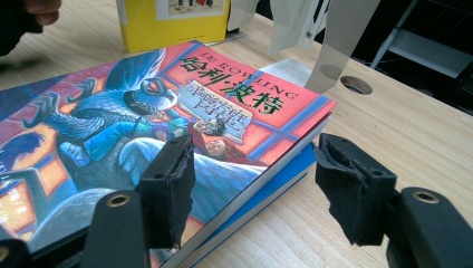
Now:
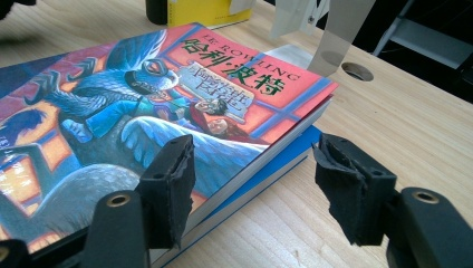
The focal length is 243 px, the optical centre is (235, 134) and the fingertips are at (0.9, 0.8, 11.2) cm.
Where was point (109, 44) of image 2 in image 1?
[109, 64]
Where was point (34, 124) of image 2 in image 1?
[31, 148]
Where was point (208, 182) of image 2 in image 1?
[205, 207]
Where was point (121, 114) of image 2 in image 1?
[119, 135]
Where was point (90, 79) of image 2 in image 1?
[89, 100]
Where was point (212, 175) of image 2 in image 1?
[210, 199]
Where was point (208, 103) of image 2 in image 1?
[206, 123]
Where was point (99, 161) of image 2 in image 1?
[96, 185]
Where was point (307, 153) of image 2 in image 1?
[307, 170]
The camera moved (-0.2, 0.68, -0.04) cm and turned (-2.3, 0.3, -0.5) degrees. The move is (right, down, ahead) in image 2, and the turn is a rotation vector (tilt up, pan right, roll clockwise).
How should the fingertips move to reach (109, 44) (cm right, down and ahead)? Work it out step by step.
Match in image 1: (109, 64)
Lens distortion: small
Without the rotation = (109, 64) rotated by (2.3, -0.3, 0.5) degrees = (106, 52)
Parallax in y = 52 - 44 = 8 px, too small to triangulate
Depth by eye: about 20.2 cm
Right of the camera = (x - centre x) * depth / focal length = (109 - 235) * 20.2 / 243 = -10.5 cm
Down from the camera = (y - centre y) * depth / focal length = (44 - 134) * 20.2 / 243 = -7.5 cm
From the fingertips = (right, down, depth) - fingertips = (-10.5, -7.5, 20.2) - (0.9, 0.8, 11.2) = (-11.4, -8.3, 9.0) cm
Is that point where the fingertips would close? no
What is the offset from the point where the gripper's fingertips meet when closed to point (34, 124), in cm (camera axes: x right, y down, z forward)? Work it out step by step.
Match in image 1: (31, 148)
Lens distortion: small
Without the rotation = (31, 148) rotated by (2.3, -0.3, 0.5) degrees = (29, 136)
Parallax in y = 136 - 124 = 12 px
Pixels from centre = 136 - 134 = 2 px
Depth = (focal length * move down - pixels from centre * move ahead) / parallax = (243 * 0.68 - 2 * (-0.04)) / 12 = (165.24 - (-0.08)) / 12 = 165.32 / 12 = 13.8 cm
Right of the camera: about -11.6 cm
Down from the camera: about -0.6 cm
From the fingertips = (right, down, depth) - fingertips = (-11.6, -0.6, 13.8) - (0.9, 0.8, 11.2) = (-12.5, -1.4, 2.6) cm
Is that point where the fingertips would close? no
